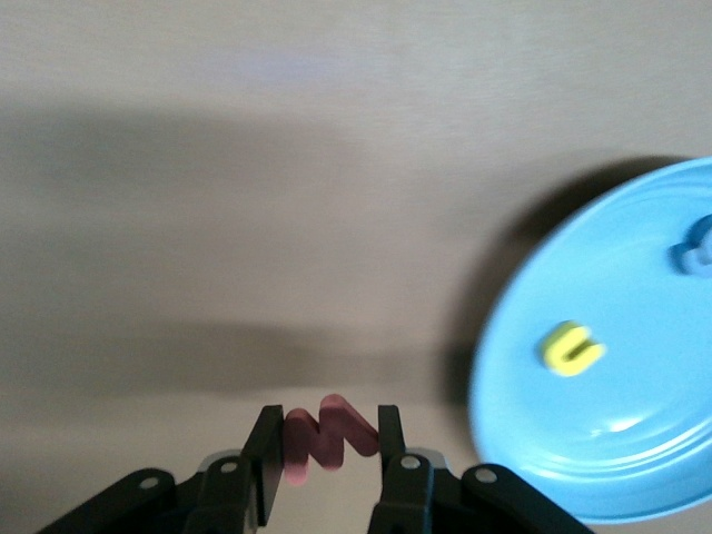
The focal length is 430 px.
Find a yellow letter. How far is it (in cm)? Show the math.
Position in the image: (570, 348)
Endpoints: (548, 369), (589, 333)
Apparent size = sqrt((589 - 548)^2 + (369 - 333)^2) = 55 px
Physical size: about 2.8 cm
Distance = focal length * physical size / apparent size = 430 * 2.8 / 55 = 21.9 cm
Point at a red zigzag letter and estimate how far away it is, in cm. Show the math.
Position in the image: (328, 437)
Endpoints: (283, 452), (365, 419)
Apparent size = sqrt((365 - 283)^2 + (452 - 419)^2) = 88 px
Physical size: about 3.0 cm
Distance = focal length * physical size / apparent size = 430 * 3.0 / 88 = 14.7 cm
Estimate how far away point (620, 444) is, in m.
0.244
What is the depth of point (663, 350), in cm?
22.6
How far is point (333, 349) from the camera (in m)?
0.205
